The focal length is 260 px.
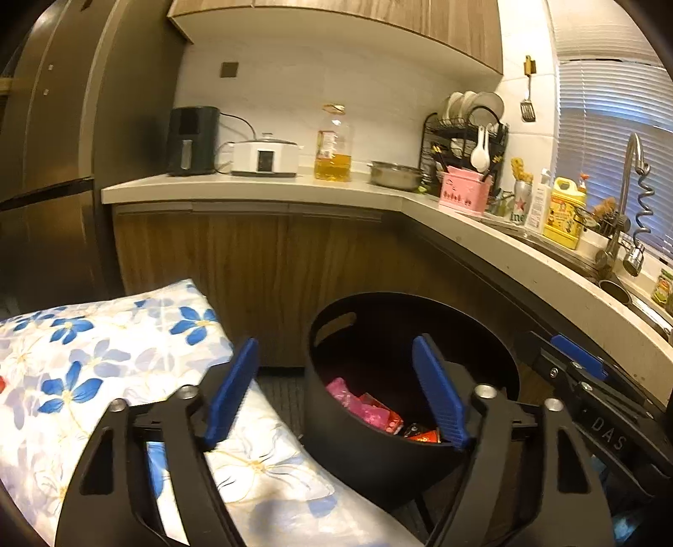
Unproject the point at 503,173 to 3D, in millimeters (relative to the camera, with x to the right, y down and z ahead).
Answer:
(781, -473, 951)

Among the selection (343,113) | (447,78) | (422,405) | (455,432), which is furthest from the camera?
(447,78)

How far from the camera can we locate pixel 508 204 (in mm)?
890

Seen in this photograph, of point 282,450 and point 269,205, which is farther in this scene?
point 269,205

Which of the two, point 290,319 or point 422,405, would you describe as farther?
point 290,319

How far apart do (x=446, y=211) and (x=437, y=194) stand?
26.12 inches

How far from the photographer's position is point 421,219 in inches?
25.26

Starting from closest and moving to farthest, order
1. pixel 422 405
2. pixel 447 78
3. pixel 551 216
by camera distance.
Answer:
pixel 422 405
pixel 551 216
pixel 447 78

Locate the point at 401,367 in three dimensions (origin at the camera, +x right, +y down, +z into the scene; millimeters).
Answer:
(101, 138, 366)

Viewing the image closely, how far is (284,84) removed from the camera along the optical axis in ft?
3.285

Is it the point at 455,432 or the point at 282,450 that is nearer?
the point at 455,432

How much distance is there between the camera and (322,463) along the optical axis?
0.210m

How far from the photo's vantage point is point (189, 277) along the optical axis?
0.759 meters

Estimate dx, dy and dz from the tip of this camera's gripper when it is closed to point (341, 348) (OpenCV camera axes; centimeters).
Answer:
(0.9, 6.1, 20.2)

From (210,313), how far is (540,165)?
1.187m

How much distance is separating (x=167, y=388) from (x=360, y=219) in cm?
69.5

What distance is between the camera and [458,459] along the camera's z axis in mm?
144

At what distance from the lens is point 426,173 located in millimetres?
1273

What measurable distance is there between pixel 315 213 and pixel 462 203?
45.9 centimetres

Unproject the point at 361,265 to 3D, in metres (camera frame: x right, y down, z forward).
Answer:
(0.088, -0.032, 0.860)

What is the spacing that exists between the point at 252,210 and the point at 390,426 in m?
0.649

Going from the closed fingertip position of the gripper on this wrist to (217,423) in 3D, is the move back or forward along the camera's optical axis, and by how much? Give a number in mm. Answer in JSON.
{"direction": "back", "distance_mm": 70}

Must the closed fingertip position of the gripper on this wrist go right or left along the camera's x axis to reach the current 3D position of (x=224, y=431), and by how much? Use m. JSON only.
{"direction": "left", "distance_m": 0.034}

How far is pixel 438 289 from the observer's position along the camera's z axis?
612 mm

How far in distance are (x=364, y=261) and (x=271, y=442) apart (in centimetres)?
70.3

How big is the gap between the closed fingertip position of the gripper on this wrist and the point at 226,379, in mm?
65

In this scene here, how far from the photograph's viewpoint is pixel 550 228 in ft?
2.149
